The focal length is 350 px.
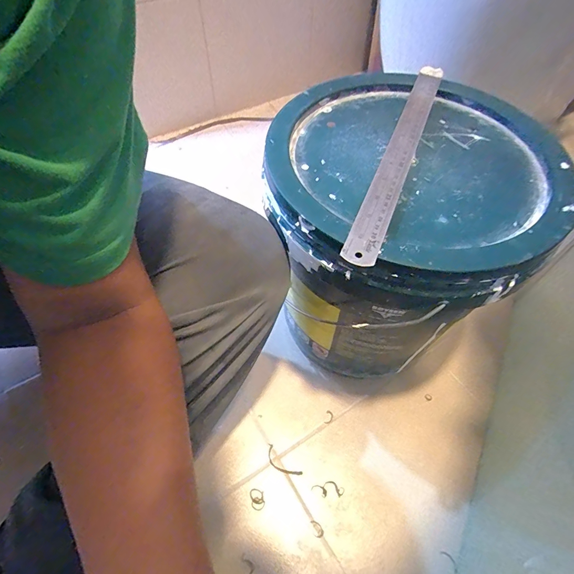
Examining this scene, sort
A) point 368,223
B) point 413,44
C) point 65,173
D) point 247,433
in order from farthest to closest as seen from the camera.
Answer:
point 413,44 → point 247,433 → point 368,223 → point 65,173

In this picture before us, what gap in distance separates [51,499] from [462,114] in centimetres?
60.1

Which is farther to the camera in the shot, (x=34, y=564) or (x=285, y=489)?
(x=285, y=489)

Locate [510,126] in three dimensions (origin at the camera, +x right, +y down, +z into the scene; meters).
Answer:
(0.260, -0.187, 0.408)

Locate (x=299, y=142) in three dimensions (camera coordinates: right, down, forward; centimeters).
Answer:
(1.4, -15.7, 38.0)

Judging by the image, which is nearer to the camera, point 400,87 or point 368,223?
point 368,223

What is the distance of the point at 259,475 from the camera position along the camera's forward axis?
1.585 feet

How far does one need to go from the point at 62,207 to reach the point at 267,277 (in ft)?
0.573

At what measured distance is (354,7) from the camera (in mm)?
967

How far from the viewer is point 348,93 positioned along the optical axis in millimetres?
426

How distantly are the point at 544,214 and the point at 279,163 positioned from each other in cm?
24.8

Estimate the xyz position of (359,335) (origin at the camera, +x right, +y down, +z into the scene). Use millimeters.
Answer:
(86, 58, 417)

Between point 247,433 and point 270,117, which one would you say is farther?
point 270,117

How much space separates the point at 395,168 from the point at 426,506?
0.431 meters

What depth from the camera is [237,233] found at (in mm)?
322

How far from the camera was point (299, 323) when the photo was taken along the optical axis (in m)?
0.503

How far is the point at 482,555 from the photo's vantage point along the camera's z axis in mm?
430

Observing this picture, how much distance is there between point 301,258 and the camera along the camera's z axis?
1.089 ft

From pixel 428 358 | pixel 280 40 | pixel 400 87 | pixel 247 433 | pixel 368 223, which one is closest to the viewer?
pixel 368 223

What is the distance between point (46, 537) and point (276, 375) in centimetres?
32.7

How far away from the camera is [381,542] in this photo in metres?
0.443

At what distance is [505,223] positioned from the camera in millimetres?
317

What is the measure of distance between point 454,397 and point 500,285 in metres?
0.318
